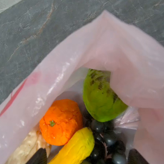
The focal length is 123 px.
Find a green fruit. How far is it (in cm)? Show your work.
Location: (100, 97)
Edges: (87, 71), (113, 119)
Apparent size = sqrt((113 - 87)**2 + (119 - 71)**2) = 55 px
Real size ~ 6.2 cm
Distance from the camera = focal length * real size / apparent size = 123 * 6.2 / 55 = 13.9 cm
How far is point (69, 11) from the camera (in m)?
0.260
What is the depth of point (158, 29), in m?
0.183
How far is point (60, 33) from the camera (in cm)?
26.1
